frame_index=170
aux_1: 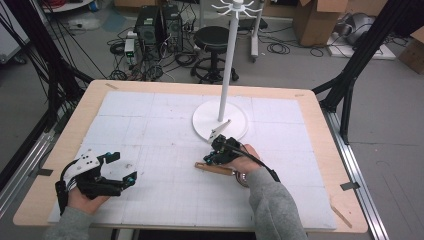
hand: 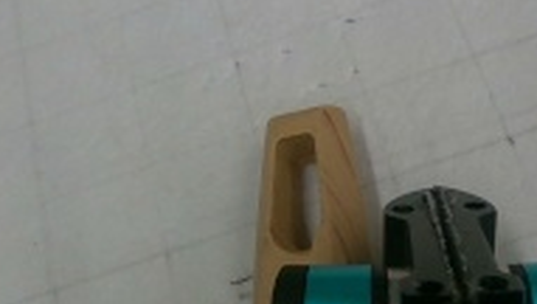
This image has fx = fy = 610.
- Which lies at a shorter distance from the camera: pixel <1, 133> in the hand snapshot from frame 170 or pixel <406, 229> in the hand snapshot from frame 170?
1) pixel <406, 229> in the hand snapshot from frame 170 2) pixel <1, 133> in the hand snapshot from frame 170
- 1)
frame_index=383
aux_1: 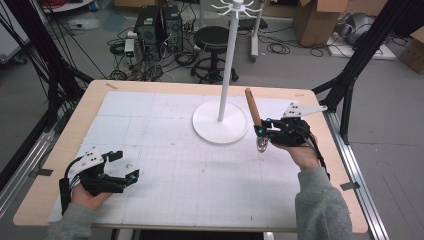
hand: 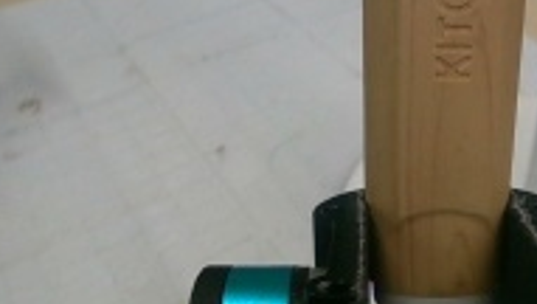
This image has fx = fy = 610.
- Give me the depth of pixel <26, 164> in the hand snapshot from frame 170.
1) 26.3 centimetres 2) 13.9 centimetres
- 2)
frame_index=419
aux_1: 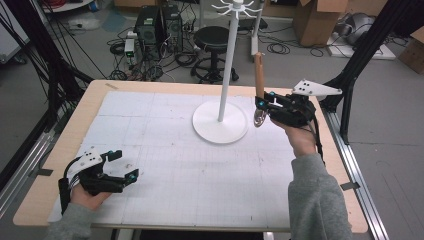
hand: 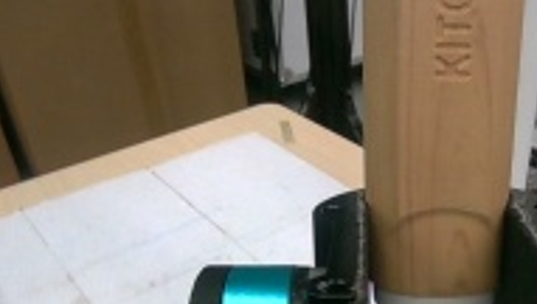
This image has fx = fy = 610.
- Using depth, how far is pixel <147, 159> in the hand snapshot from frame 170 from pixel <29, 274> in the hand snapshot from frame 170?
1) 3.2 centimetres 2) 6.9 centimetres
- 1)
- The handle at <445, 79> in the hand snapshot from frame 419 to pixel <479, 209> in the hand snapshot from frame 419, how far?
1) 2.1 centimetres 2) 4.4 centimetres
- 1)
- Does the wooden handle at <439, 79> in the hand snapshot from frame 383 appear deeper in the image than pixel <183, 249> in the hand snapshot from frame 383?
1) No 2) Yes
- 1)
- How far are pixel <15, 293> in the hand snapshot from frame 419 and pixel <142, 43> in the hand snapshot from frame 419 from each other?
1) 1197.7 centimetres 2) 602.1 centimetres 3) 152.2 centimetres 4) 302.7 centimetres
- 3)
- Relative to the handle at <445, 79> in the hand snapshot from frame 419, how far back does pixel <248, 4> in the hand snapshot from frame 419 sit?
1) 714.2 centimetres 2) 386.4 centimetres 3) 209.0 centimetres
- 3)
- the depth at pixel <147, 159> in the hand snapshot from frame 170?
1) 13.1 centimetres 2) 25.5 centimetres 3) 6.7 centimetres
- 1)
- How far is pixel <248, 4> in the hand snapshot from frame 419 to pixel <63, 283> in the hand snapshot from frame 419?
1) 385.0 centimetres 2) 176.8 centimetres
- 2)
